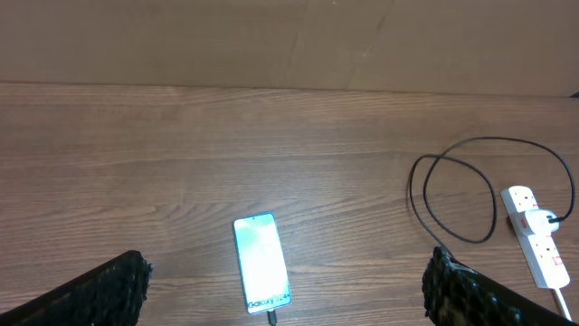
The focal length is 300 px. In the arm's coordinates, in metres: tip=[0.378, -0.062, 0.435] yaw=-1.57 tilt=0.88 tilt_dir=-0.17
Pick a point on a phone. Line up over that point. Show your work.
Phone: pixel (262, 263)
Where the gripper would land: (235, 284)
Error right in the picture ≈ 0.044 m
Error up in the picture ≈ 0.034 m
Picture right, in the arm's axes = (cos(yaw), sin(yaw)) = (cos(-1.57), sin(-1.57)) = (0.001, -1.000)
Picture up, in the arm's axes = (-sin(yaw), cos(yaw)) = (1.000, 0.001)
Move = error right × picture right + error up × picture up = 0.044 × (0.001, -1.000) + 0.034 × (1.000, 0.001) = (0.034, -0.044) m
New position = tip + move = (0.378, -0.062) + (0.034, -0.044) = (0.412, -0.106) m
Length of the move = √(0.034² + (-0.044)²) = 0.056 m
Lined up to begin with (within 0.02 m)? 0.056 ≥ 0.02, so no
